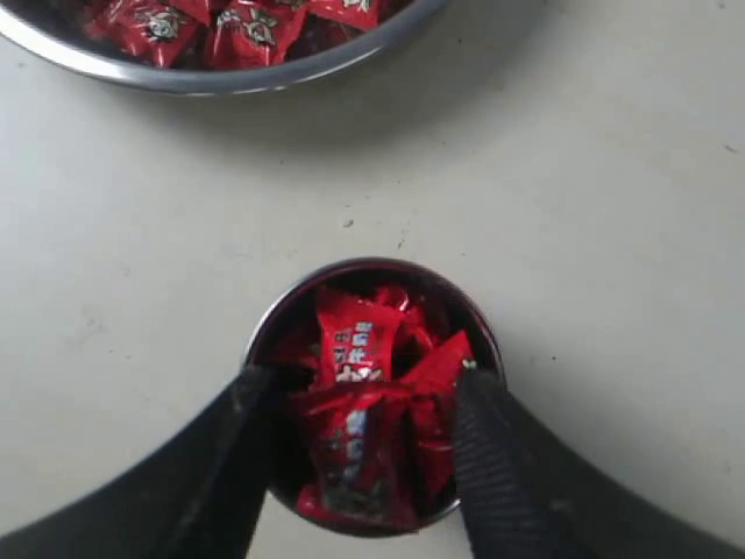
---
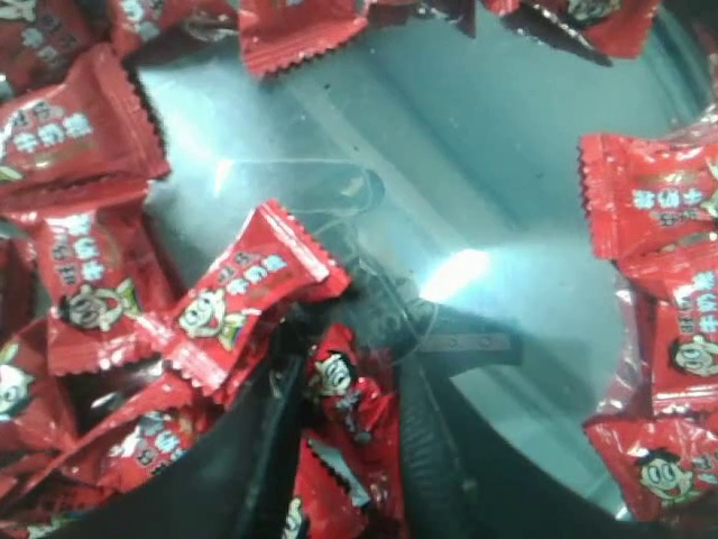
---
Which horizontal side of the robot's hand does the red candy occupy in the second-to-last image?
Left
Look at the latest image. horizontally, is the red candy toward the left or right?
Right
